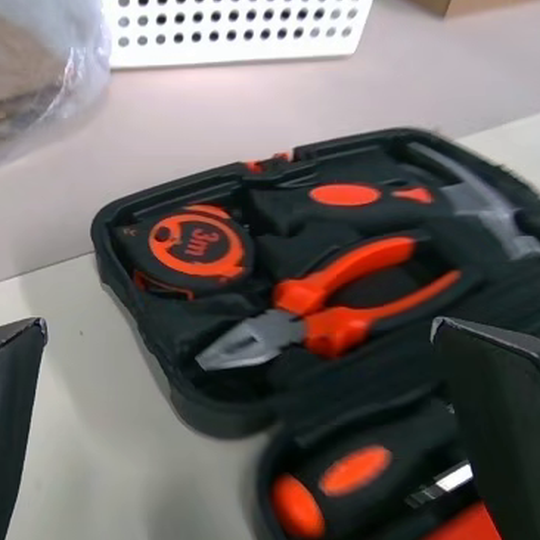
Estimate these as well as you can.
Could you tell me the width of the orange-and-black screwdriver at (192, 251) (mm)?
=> 60 mm
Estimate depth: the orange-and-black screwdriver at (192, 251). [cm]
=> 27.6 cm
